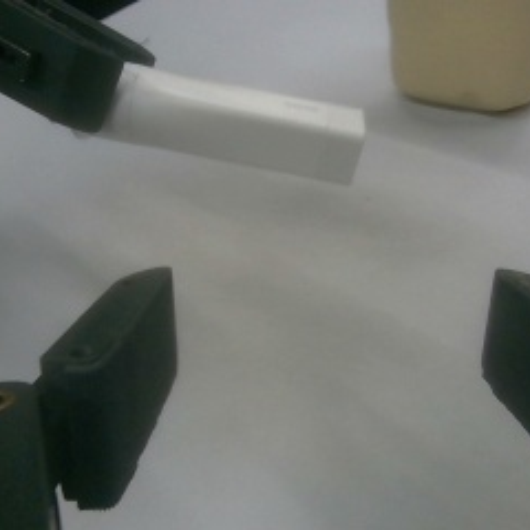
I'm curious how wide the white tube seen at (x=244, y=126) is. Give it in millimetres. 22
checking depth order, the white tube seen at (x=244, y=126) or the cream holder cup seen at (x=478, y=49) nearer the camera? white tube
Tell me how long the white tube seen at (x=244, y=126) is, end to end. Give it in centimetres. 7.5
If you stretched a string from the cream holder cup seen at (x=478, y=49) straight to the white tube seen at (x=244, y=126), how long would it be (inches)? 6.1
